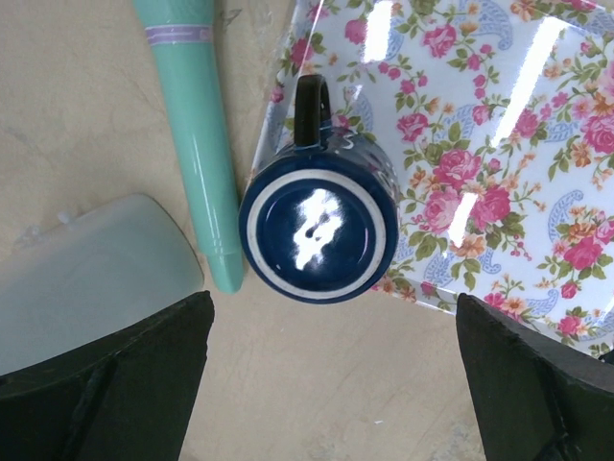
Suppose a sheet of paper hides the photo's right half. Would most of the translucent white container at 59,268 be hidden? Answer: No
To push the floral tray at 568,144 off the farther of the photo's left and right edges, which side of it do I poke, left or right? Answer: Right
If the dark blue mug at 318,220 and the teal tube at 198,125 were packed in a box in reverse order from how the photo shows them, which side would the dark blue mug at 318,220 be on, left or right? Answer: Left
